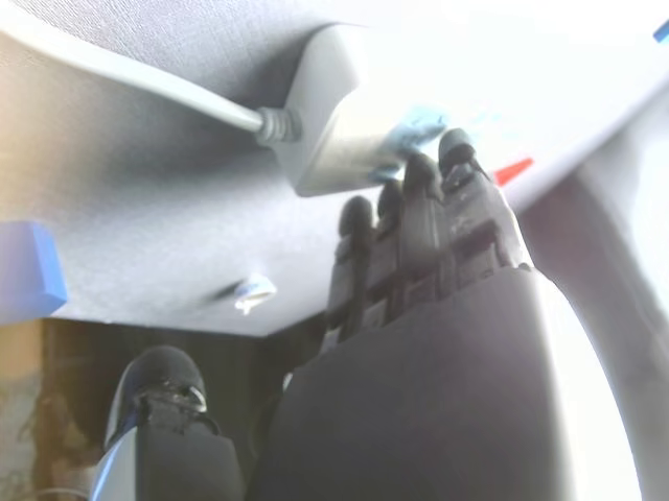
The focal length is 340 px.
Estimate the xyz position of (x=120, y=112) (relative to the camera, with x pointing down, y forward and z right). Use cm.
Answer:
(-5.4, 11.9, -8.3)

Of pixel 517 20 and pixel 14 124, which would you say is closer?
pixel 14 124

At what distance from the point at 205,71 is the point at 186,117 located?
0.95 inches

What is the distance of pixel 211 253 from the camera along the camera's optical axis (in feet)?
0.853

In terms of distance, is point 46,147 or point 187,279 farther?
point 187,279

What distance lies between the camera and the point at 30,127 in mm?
109

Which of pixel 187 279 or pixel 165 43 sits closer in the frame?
pixel 165 43

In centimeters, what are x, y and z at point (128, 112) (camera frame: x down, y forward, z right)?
(-5.5, 12.1, -8.2)

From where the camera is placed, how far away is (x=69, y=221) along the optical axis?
15.8cm

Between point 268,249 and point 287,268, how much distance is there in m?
0.080

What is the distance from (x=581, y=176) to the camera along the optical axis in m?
0.615

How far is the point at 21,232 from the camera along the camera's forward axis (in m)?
0.142

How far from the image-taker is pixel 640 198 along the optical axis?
21.21 inches

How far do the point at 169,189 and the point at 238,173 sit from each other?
35mm

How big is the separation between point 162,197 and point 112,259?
65 millimetres

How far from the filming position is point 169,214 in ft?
0.625

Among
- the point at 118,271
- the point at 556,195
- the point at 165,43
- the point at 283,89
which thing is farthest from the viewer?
the point at 556,195

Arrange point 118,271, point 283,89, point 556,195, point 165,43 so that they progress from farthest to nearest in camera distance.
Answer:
point 556,195 → point 118,271 → point 283,89 → point 165,43

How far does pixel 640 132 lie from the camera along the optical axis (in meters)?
0.464

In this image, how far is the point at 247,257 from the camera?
0.300m

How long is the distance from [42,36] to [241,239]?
0.185 metres

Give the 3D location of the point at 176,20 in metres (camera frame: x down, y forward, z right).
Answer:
(-0.072, 0.099, -0.053)

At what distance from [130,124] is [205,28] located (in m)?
0.048
